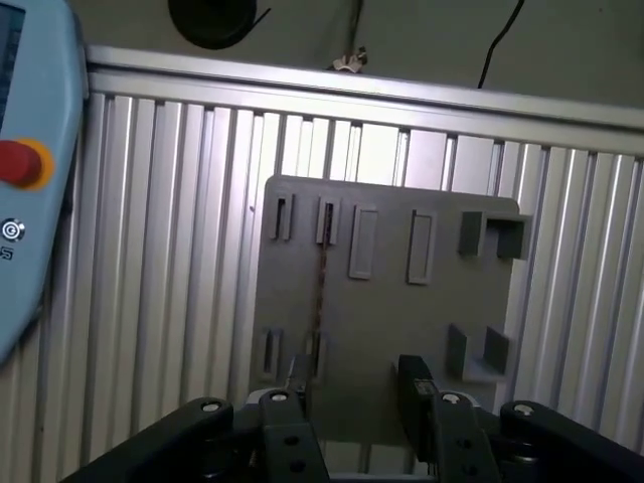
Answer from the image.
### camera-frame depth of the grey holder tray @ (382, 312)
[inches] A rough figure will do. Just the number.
13

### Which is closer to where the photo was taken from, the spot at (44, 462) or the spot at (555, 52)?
spot at (44, 462)

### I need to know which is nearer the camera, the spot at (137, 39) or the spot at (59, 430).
spot at (59, 430)

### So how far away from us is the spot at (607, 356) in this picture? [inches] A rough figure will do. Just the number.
13

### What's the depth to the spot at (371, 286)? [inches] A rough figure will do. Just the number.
13

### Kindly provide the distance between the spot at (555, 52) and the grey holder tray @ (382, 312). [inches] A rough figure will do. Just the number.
46

